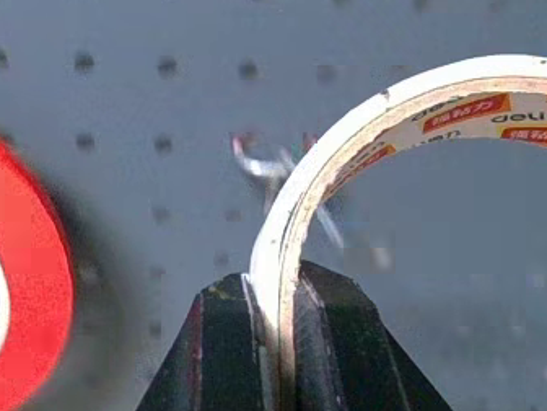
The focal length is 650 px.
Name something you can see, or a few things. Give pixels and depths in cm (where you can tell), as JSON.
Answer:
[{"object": "white tape", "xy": [507, 87], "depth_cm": 9.7}, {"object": "bare wire hook", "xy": [258, 165]}]

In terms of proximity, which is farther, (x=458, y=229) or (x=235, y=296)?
(x=458, y=229)

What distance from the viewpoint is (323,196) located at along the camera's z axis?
0.089m

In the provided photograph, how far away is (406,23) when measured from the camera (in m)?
0.206

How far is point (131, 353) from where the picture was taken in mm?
243

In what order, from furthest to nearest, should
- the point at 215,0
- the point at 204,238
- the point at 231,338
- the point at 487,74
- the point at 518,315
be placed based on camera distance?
the point at 518,315 → the point at 204,238 → the point at 215,0 → the point at 487,74 → the point at 231,338

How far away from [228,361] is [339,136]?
0.119 feet

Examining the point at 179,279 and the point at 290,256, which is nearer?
the point at 290,256

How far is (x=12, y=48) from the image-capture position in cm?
18.6

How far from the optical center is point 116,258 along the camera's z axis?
22.3 centimetres

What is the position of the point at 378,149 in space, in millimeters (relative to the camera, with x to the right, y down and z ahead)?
(15, -8, 97)

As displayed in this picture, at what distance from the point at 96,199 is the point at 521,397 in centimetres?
20.1

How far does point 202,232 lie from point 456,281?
9.9 cm

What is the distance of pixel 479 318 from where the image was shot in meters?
0.261

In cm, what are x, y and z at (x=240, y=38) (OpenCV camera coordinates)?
(-1.0, -5.0, 19.8)

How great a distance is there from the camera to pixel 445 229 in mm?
239

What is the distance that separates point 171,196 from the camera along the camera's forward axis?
21.6cm
